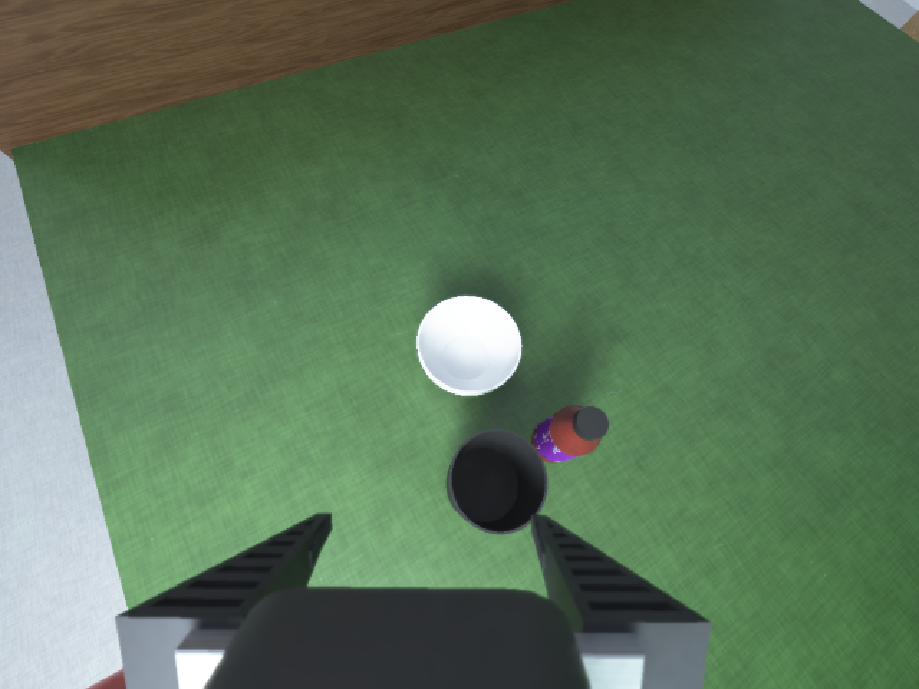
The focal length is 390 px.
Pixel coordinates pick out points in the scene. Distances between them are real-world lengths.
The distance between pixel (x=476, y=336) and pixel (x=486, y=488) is 187 millimetres.
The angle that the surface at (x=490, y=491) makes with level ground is 0°.
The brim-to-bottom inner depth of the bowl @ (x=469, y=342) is 50 millimetres.
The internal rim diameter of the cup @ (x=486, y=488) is 86 millimetres.
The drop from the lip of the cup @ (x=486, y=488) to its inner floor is 98 millimetres.
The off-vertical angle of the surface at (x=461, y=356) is 90°.
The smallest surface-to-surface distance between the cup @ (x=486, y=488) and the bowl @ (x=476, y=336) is 49 millimetres.
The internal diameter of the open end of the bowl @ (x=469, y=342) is 118 millimetres.
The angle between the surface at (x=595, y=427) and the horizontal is 0°.
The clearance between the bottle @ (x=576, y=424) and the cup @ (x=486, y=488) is 28 millimetres.
